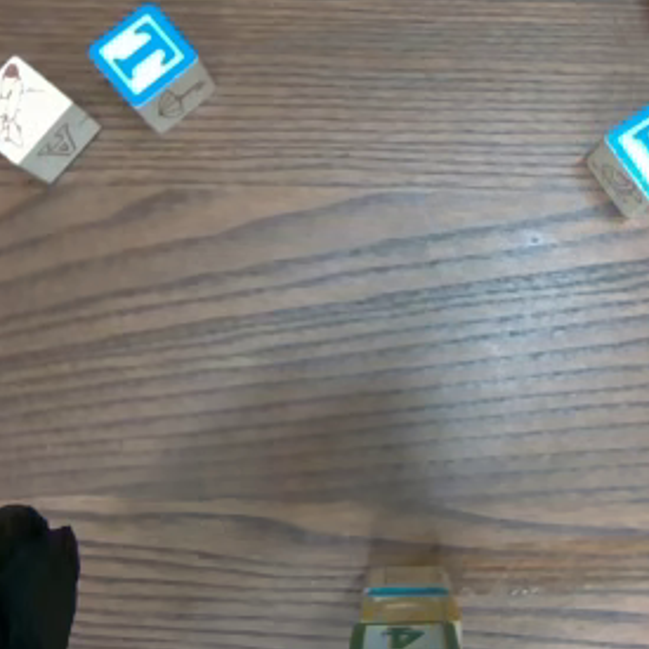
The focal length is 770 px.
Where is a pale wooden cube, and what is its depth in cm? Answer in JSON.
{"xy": [24, 116], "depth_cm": 27.3}
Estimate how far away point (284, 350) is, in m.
0.294
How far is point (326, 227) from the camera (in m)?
0.301
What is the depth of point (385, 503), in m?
0.287
